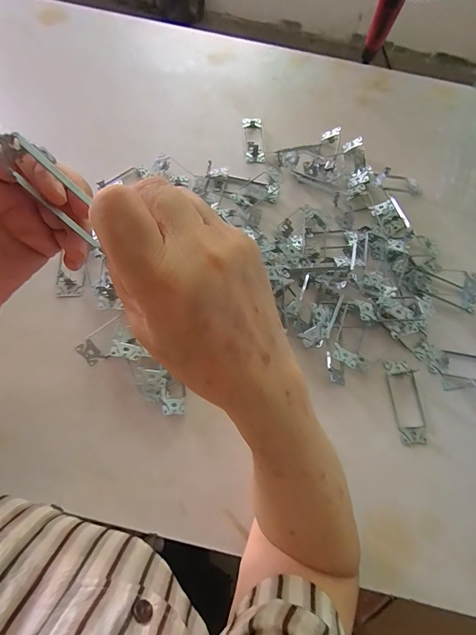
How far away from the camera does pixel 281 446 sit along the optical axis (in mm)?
204

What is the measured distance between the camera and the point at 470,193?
0.54 metres

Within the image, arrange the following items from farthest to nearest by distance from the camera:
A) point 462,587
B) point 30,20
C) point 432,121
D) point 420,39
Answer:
point 420,39, point 30,20, point 432,121, point 462,587

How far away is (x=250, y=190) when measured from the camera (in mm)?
496

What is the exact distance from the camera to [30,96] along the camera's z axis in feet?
2.80

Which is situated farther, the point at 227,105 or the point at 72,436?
the point at 227,105

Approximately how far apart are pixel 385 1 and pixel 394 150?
507mm

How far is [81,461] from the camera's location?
0.37 m

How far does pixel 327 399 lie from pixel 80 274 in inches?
14.91

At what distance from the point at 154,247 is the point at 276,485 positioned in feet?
0.61

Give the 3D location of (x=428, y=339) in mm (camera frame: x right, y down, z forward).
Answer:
(267, 31, 441)

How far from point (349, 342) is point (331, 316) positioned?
0.149 ft

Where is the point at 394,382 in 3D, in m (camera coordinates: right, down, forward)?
(0.208, 0.086, 0.420)

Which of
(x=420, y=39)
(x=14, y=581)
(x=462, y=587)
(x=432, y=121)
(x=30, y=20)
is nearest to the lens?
(x=14, y=581)

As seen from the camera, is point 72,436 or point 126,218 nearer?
point 126,218

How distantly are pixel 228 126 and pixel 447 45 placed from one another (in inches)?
70.59

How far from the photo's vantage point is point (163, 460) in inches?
14.63

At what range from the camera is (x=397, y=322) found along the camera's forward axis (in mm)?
429

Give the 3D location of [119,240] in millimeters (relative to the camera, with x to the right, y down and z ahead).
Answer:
(-51, -33, 136)

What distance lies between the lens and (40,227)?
0.24 metres

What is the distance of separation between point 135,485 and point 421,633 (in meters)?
0.82

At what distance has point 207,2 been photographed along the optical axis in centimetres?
171.5

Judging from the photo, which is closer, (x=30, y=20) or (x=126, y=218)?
(x=126, y=218)
